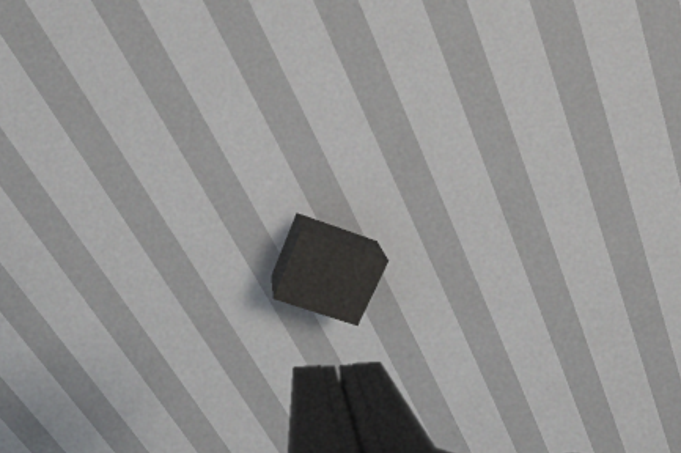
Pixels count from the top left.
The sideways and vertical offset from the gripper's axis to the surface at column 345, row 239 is 1.6 centimeters to the right and 0.8 centimeters up.
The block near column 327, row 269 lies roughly 11.2 centimeters from the fingertips.
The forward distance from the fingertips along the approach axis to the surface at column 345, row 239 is 11.8 centimeters.
